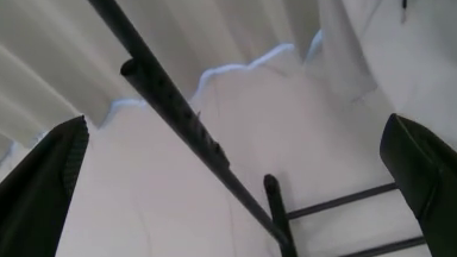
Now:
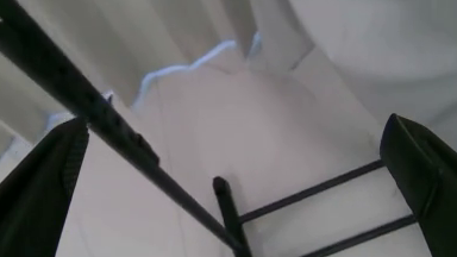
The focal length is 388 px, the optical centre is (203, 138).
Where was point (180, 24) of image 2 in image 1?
[242, 26]
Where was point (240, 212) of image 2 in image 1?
[288, 209]
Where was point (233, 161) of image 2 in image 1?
[284, 160]
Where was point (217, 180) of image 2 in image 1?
[267, 177]
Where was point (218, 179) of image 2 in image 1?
[269, 176]
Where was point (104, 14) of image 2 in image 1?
[172, 14]
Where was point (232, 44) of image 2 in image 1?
[290, 47]
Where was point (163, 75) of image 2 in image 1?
[221, 73]
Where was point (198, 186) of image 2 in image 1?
[251, 181]
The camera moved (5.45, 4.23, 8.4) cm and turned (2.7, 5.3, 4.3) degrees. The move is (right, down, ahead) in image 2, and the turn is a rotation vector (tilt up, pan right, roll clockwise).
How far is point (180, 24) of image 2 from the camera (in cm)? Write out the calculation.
In image 1: (242, 26)
Lens distortion: small
Without the rotation = (242, 26) rotated by (-2.7, -5.3, -4.3) degrees = (198, 45)
Shift in y = 45 − 24 = 21 px
Pixels from centre = 45 − 138 = -93 px
Depth = (focal length × move down − pixels from centre × move ahead) / shift = (388 × 4.23 − (-93) × 8.4) / 21 = (1641.24 − (-781.2)) / 21 = 2422.44 / 21 = 115.4 cm
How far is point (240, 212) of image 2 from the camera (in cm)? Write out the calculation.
In image 1: (288, 209)
Lens distortion: small
Without the rotation = (288, 209) rotated by (-2.7, -5.3, -4.3) degrees = (257, 222)
Shift in x = 257 − 240 = 17 px
Pixels from centre = 257 − 203 = 54 px
Depth = (focal length × move right − pixels from centre × move ahead) / shift = (388 × 5.45 − 54 × 8.4) / 17 = (2114.6 − 453.6) / 17 = 1661 / 17 = 97.7 cm
